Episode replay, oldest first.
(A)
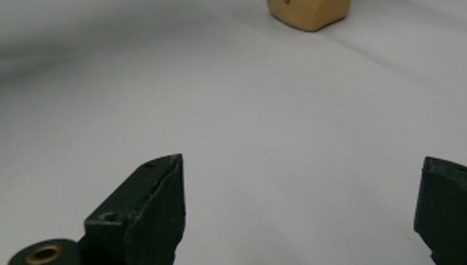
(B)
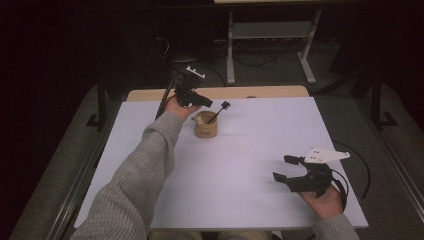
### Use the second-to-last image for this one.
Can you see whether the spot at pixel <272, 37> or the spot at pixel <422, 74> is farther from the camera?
spot at pixel <272, 37>

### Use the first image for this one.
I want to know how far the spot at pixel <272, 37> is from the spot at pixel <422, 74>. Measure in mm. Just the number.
138

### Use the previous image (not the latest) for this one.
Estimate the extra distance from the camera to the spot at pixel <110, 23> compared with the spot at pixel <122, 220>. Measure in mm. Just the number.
344

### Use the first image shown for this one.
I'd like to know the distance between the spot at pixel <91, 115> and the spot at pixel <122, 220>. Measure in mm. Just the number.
241

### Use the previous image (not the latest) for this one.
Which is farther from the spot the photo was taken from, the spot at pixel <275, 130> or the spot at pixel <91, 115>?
spot at pixel <91, 115>

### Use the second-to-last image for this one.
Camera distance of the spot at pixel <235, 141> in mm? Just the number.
238

